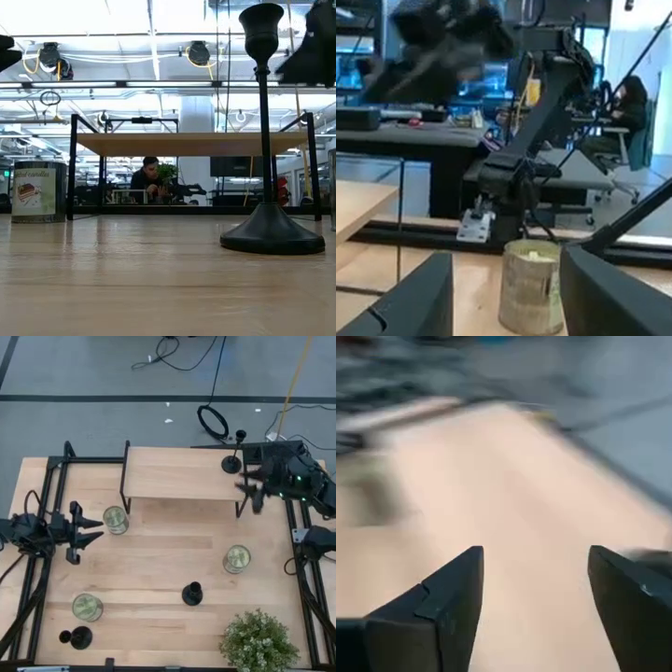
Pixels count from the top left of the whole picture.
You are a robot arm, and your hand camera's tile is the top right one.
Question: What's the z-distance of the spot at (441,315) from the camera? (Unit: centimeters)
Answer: 8.1

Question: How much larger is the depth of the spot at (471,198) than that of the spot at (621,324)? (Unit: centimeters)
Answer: 99.7

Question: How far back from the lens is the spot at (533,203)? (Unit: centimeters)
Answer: 77.4

